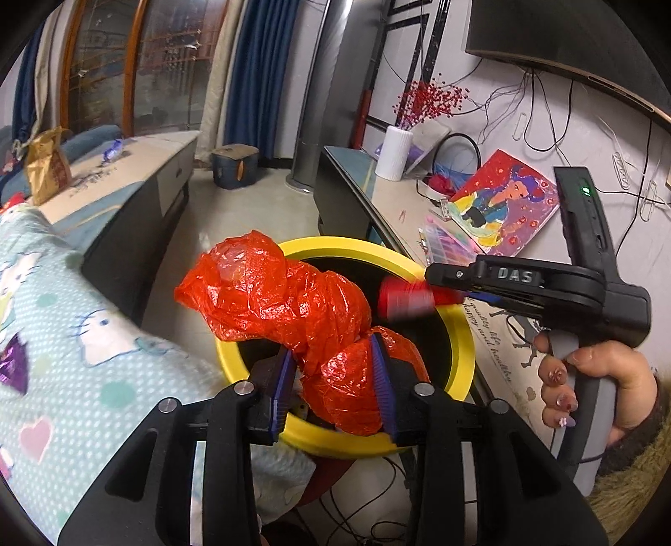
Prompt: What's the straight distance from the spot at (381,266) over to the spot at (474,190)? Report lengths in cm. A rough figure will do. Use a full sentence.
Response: The distance of the spot at (381,266) from the spot at (474,190) is about 55 cm.

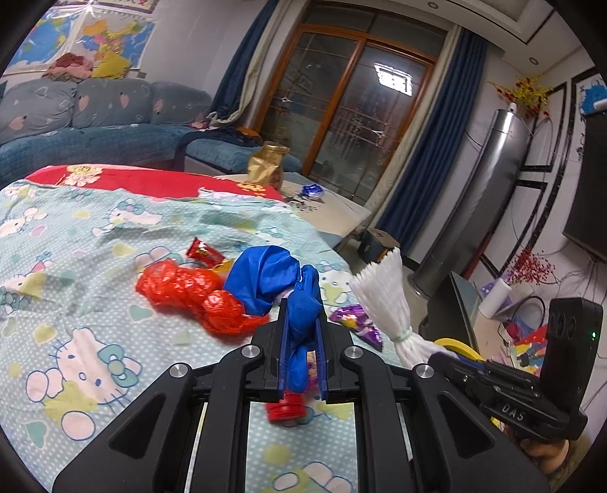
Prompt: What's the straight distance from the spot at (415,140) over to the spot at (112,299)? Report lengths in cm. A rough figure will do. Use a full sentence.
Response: The distance of the spot at (415,140) from the spot at (112,299) is about 221 cm.

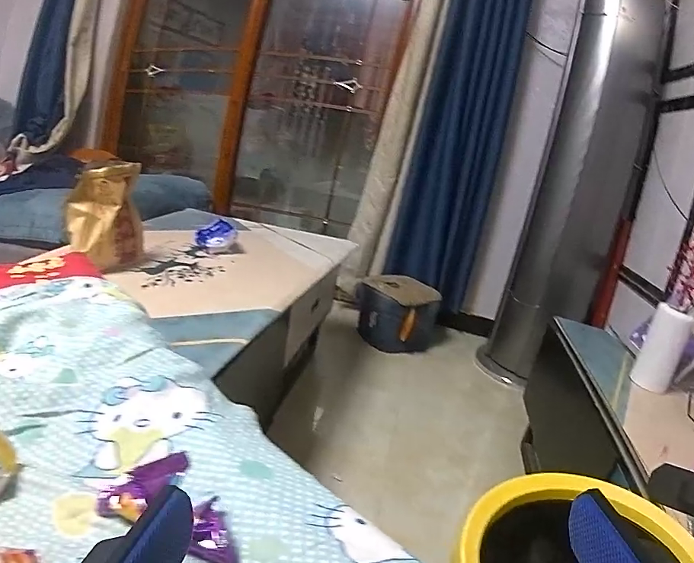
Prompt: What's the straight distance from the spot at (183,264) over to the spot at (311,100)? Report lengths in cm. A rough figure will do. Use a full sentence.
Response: The distance of the spot at (183,264) from the spot at (311,100) is about 156 cm.

